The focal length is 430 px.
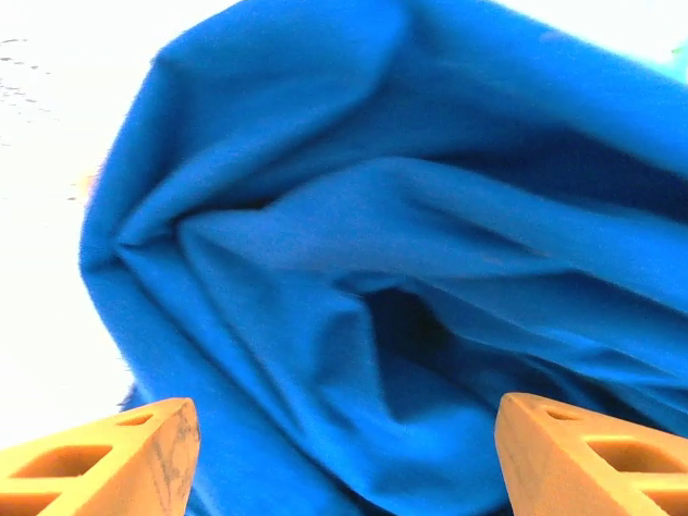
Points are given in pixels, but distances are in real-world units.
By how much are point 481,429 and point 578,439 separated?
5.8cm

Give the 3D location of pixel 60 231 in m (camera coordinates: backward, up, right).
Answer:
(-0.159, 0.010, -0.107)

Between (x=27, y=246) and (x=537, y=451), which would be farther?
(x=27, y=246)

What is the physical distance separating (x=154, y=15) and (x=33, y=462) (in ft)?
0.577

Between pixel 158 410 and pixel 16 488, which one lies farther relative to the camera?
pixel 158 410

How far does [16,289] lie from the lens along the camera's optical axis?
15.1 cm

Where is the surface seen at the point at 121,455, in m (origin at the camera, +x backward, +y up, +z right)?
(-0.067, -0.031, -0.035)

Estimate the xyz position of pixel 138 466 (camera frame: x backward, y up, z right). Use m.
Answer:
(-0.069, -0.034, -0.033)

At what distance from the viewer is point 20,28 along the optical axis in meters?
0.149

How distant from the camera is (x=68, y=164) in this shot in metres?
0.160

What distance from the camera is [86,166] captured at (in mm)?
164

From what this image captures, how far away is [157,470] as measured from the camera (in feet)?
0.247

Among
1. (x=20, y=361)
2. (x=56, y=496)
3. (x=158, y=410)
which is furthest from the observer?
(x=20, y=361)

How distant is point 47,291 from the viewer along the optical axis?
0.157 metres

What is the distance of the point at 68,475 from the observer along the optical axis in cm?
7.3

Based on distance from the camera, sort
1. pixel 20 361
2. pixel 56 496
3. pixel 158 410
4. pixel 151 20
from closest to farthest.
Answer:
1. pixel 56 496
2. pixel 158 410
3. pixel 20 361
4. pixel 151 20

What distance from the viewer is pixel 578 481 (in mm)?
64

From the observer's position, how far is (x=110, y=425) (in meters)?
0.077

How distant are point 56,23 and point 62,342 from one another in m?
0.119

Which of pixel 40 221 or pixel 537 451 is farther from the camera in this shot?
pixel 40 221

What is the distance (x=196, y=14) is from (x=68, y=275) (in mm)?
124

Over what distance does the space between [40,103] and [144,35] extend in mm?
50

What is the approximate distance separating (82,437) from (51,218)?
0.115 metres
